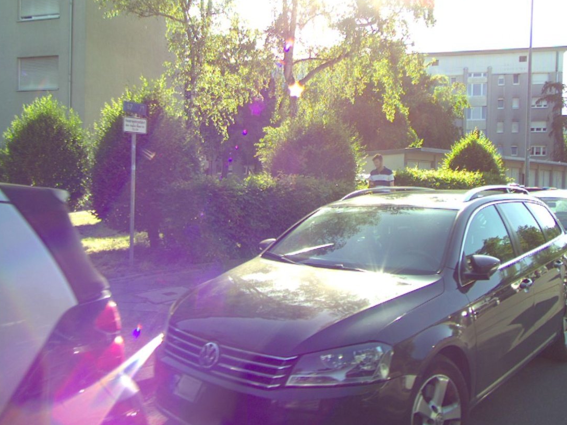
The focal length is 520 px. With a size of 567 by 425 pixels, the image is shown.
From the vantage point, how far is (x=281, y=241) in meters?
4.21

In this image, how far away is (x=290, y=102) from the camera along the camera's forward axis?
20528 mm

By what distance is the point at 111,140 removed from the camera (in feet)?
27.4

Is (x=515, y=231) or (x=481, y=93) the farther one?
(x=481, y=93)

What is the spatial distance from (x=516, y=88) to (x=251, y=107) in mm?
30308

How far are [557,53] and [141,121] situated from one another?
65579 mm

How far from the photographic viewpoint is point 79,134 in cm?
1276

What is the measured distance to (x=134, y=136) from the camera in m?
8.29

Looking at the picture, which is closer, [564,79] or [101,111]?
[101,111]

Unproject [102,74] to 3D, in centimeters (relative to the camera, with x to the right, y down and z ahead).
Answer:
(-726, -532, 1979)

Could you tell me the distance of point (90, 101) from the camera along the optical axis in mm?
18929

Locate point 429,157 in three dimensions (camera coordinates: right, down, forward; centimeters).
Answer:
(644, -243, 2442)

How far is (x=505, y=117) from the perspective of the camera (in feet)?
209

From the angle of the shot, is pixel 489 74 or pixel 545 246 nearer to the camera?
pixel 545 246

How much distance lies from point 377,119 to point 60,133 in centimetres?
2535

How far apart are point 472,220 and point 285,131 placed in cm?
830

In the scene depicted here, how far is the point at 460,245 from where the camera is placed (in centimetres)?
427

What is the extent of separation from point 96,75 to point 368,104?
16.6 m

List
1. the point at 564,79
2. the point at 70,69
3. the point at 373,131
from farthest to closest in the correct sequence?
1. the point at 564,79
2. the point at 373,131
3. the point at 70,69

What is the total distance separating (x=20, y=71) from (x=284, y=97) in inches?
419

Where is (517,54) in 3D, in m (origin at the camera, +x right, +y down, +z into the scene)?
(26.44, -17.51, 62.86)

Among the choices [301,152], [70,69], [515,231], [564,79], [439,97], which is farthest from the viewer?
[564,79]

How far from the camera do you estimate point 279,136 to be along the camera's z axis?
12325mm
